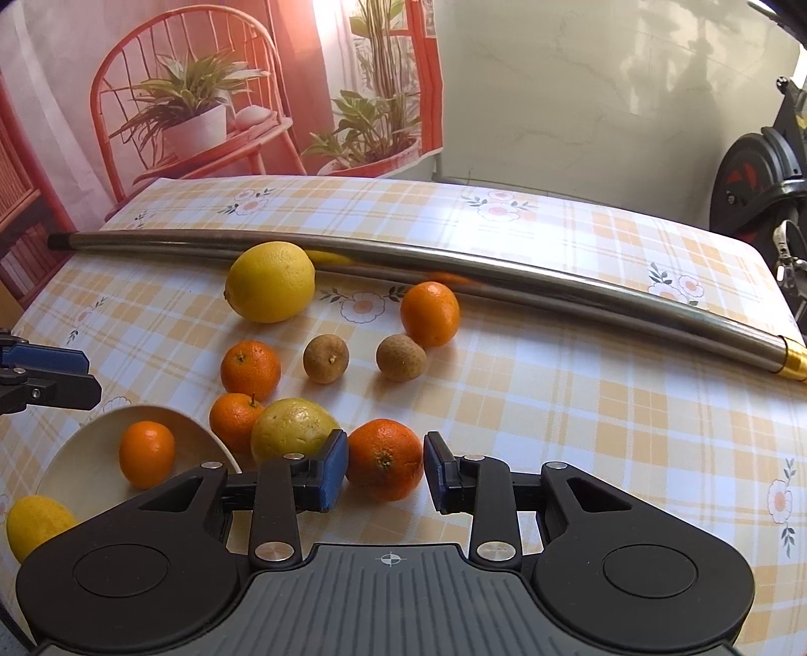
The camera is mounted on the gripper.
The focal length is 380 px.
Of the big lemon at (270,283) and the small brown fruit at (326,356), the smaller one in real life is the small brown fruit.
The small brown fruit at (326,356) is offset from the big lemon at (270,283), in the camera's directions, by 0.040 m right, 0.047 m down and 0.019 m back.
